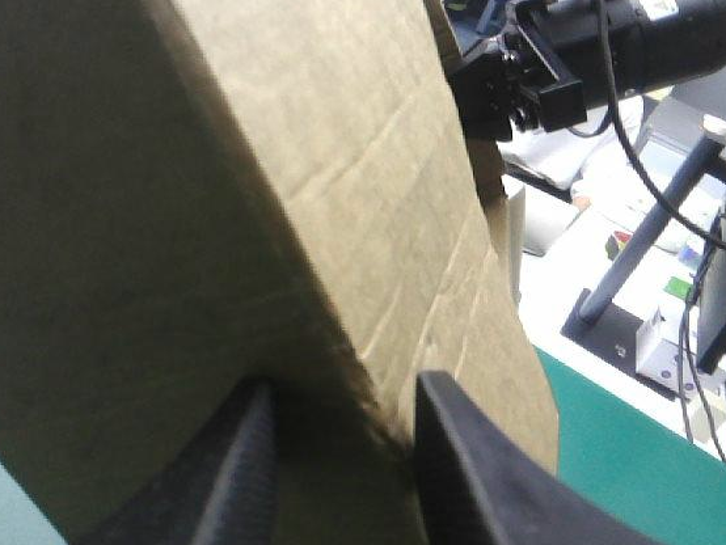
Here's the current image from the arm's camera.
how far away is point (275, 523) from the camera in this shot 130 millimetres
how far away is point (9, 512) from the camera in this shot 459 millimetres
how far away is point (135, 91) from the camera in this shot 91 millimetres
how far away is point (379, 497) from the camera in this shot 122 millimetres
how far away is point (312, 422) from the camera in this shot 116 millimetres
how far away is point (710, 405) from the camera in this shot 1081 millimetres
